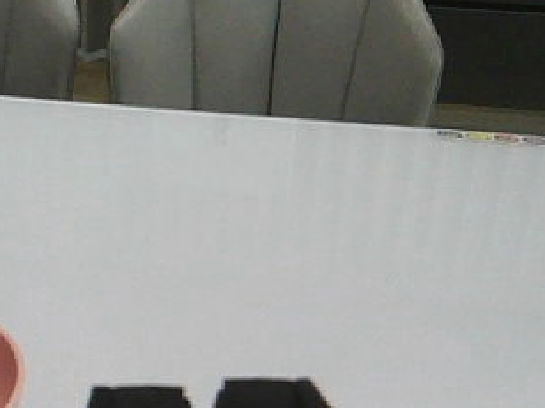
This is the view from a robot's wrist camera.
**What's the range from the camera to the surface at (342, 99), in cm? Roughly is fine. Tell me briefly.**
130 cm, roughly.

**What distance separates the surface at (269, 156) from the surface at (32, 329), in cm? Roughly is fine. Answer in a sentence.**
It comes to 36 cm.

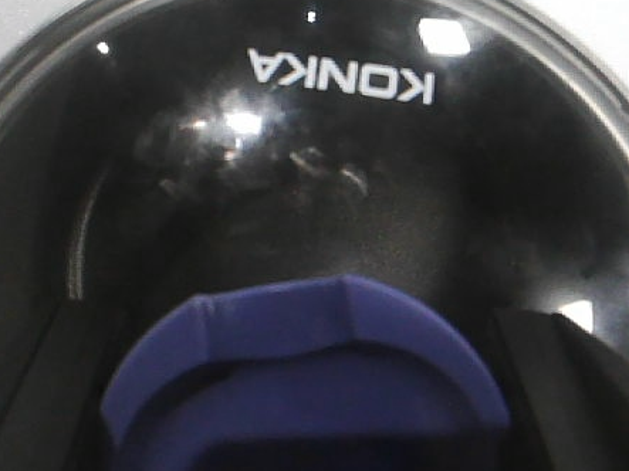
**What's the range from the camera to the surface at (252, 166), in cm? Roughly is fine. Tell me briefly.**
17 cm, roughly.

**What distance separates the surface at (389, 114) from the surface at (98, 132), in cm? Roughly is fine. Answer in a sentence.**
It comes to 7 cm.

